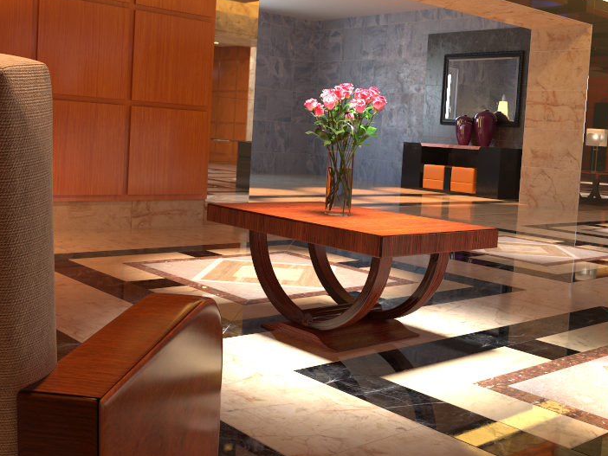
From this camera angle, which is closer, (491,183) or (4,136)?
(4,136)

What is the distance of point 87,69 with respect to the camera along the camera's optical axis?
619 centimetres

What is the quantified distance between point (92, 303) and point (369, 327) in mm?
1387

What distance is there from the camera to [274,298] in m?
3.56

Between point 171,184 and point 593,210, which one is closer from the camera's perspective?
point 171,184

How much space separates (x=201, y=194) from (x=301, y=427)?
4.86 meters

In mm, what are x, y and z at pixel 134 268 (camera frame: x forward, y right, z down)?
(4820, -1044, 249)

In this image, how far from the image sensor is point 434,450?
2243 mm

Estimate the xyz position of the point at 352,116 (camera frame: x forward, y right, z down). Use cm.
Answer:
(353, 23, -52)

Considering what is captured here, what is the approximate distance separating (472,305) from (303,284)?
39.7 inches

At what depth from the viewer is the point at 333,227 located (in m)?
3.02

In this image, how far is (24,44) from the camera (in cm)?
585

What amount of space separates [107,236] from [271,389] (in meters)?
3.72

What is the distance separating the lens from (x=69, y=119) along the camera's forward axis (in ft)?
20.2

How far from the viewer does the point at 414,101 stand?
15.0 meters

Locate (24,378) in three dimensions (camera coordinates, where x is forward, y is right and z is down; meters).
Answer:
(0.93, -0.33, 0.18)

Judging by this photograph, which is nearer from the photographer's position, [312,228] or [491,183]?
[312,228]

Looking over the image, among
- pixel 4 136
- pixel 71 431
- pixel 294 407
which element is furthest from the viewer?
pixel 294 407

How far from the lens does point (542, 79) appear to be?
37.9ft

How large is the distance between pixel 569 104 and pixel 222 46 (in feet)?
20.8

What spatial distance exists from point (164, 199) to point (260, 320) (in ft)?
11.1

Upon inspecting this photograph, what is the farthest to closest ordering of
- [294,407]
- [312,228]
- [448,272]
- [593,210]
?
[593,210] → [448,272] → [312,228] → [294,407]

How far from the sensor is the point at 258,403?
2.56 m
